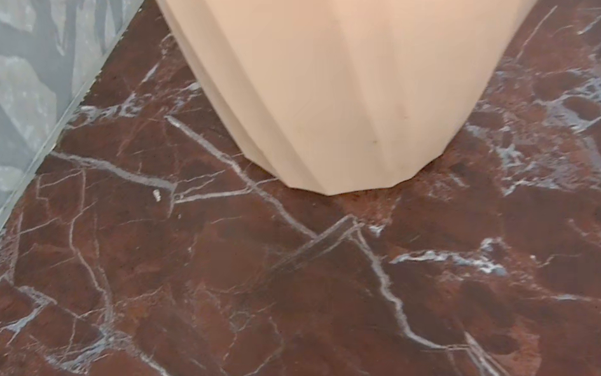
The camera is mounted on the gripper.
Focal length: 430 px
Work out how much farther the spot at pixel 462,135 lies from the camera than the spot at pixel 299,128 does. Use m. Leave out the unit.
0.08

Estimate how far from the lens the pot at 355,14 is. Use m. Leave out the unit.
0.13

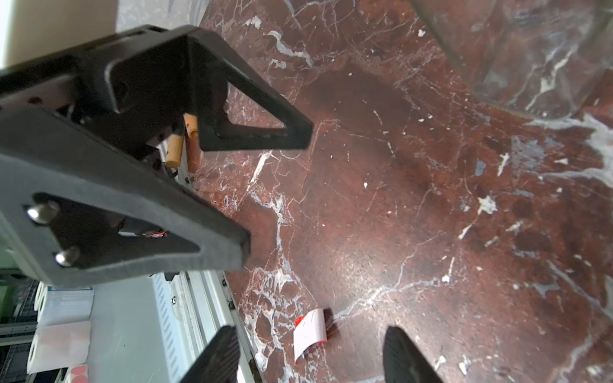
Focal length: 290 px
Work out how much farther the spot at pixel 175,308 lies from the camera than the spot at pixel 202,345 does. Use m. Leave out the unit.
0.06

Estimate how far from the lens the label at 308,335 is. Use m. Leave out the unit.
0.23

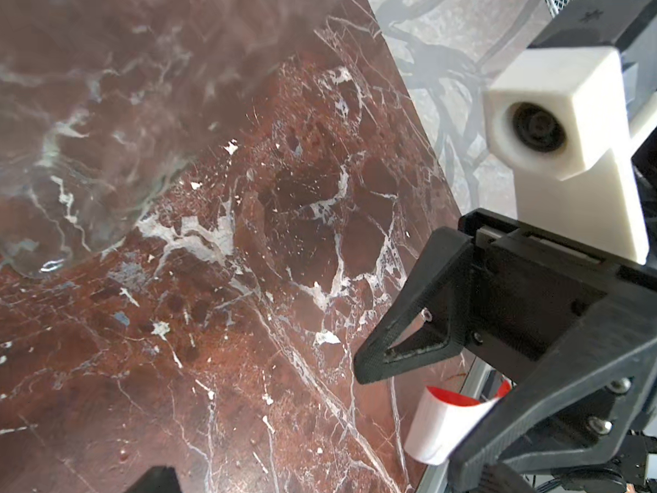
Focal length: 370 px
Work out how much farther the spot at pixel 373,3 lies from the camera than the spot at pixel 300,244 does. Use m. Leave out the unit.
0.37

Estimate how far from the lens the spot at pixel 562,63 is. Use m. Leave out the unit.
0.11

